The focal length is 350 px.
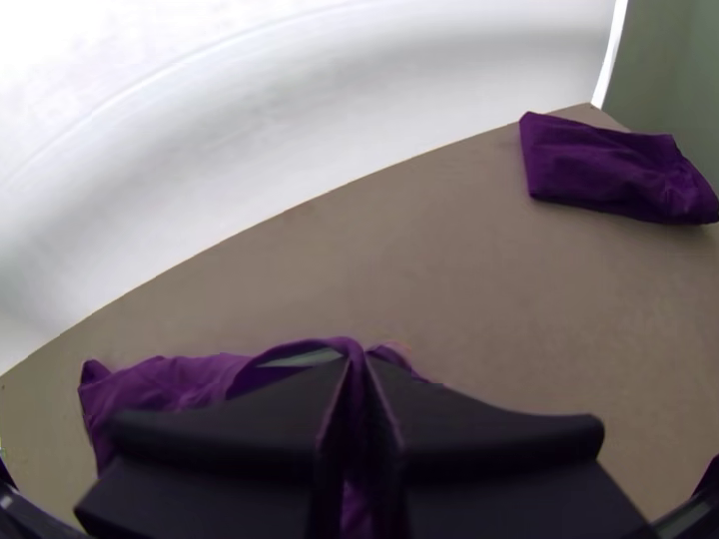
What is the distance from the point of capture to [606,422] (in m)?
0.23

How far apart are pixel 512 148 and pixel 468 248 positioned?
8.18 inches

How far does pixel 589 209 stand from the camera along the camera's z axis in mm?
365

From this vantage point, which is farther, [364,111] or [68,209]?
[364,111]

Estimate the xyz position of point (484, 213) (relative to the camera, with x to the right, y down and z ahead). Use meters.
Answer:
(0.145, -0.066, 0.377)

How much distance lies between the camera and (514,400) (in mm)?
257

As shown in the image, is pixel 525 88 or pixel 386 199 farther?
pixel 525 88

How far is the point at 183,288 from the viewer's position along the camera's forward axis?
36.1 cm

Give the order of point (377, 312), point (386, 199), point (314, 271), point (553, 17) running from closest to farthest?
point (377, 312) → point (314, 271) → point (386, 199) → point (553, 17)

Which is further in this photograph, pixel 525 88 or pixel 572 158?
pixel 525 88

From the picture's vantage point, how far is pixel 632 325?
0.903ft

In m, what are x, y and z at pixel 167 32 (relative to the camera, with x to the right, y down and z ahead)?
(-0.197, -0.246, 0.251)

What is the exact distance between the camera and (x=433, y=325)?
0.31 meters

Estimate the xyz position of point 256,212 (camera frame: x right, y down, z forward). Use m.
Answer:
(-0.153, -0.085, 0.489)

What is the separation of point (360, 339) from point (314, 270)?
9.3cm

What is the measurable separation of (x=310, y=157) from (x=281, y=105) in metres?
0.10

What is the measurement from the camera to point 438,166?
0.43 meters

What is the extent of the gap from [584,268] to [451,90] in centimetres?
35.4

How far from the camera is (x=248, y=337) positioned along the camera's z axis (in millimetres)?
318

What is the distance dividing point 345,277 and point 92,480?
0.36 metres

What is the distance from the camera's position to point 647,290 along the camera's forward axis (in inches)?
11.55

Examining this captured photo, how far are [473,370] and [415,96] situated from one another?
40.5 cm

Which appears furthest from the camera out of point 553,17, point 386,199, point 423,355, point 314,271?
point 553,17
